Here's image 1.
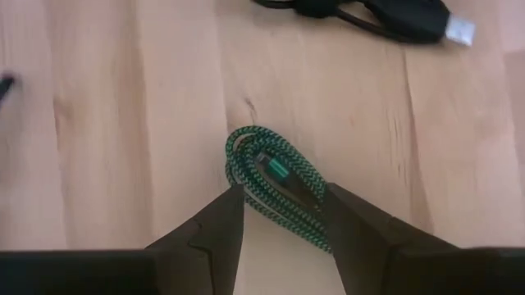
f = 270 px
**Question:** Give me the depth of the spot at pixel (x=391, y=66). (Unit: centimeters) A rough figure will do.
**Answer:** approximately 13 centimeters

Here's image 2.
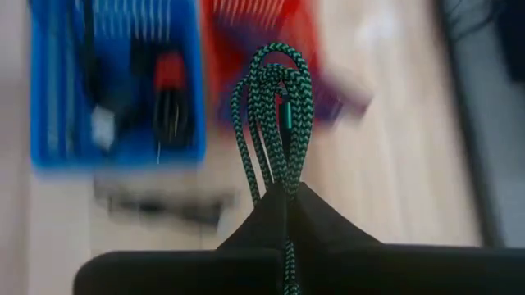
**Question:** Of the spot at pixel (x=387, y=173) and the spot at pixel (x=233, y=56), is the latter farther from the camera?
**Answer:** no

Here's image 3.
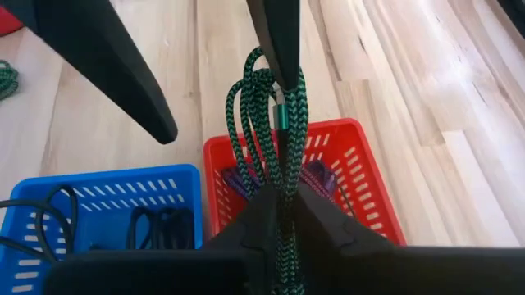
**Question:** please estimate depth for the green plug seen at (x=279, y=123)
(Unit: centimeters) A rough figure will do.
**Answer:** approximately 9 centimeters

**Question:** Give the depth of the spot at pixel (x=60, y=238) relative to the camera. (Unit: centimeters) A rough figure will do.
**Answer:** approximately 18 centimeters

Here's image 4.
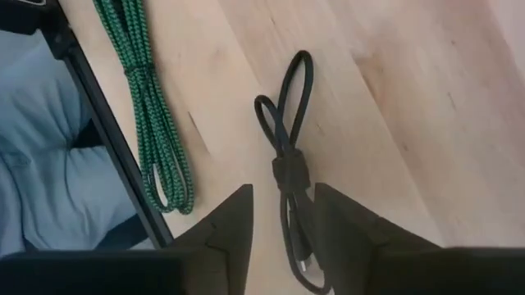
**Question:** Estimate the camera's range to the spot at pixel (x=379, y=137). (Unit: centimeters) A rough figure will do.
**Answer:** approximately 12 centimeters

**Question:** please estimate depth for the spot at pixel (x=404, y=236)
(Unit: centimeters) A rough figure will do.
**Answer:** approximately 6 centimeters

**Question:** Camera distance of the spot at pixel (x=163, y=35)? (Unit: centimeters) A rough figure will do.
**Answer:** approximately 16 centimeters

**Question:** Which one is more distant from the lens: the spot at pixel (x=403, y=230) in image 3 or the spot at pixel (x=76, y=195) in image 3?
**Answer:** the spot at pixel (x=403, y=230) in image 3

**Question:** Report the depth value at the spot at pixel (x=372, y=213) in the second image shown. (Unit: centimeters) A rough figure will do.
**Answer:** approximately 32 centimeters

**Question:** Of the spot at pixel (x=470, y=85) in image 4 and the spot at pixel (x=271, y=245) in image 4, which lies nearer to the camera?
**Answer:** the spot at pixel (x=470, y=85) in image 4

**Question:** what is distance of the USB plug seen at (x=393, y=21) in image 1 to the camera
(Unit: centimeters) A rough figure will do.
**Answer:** approximately 12 centimeters

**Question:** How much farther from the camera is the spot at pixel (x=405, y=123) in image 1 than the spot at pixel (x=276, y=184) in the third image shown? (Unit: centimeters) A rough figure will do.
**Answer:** 3 centimeters

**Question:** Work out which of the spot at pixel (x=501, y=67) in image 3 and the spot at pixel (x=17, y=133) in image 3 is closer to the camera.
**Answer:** the spot at pixel (x=17, y=133) in image 3

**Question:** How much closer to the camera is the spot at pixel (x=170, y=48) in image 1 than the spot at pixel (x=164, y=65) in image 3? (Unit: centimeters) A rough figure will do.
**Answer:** 14 centimeters

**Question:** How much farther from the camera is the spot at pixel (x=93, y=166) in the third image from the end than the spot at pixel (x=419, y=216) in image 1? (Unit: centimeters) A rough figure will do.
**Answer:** 5 centimeters

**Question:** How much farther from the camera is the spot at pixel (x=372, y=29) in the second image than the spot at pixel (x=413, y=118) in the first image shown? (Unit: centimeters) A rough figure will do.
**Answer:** 23 centimeters

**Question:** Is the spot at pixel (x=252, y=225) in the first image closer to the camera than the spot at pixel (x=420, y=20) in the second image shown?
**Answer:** yes

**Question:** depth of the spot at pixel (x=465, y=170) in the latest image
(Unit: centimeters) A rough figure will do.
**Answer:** approximately 11 centimeters

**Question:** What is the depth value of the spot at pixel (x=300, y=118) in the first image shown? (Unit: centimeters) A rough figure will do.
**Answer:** approximately 13 centimeters

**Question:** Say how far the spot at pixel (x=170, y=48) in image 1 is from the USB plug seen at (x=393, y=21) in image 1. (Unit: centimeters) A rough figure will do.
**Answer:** approximately 11 centimeters

